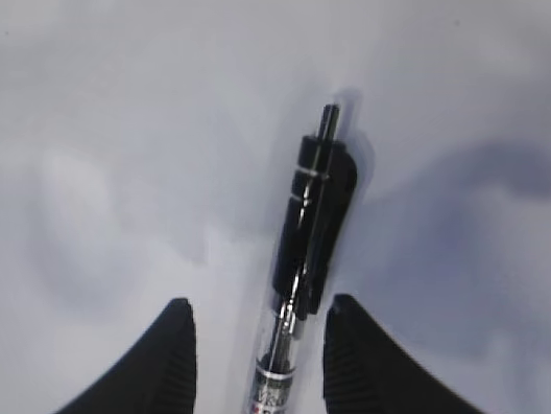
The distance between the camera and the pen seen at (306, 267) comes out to 137 mm.
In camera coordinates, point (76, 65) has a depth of 141 mm.
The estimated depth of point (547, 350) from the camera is 142 mm.
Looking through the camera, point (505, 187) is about 133 mm away.
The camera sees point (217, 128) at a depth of 140 mm.
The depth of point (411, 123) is 132 mm.
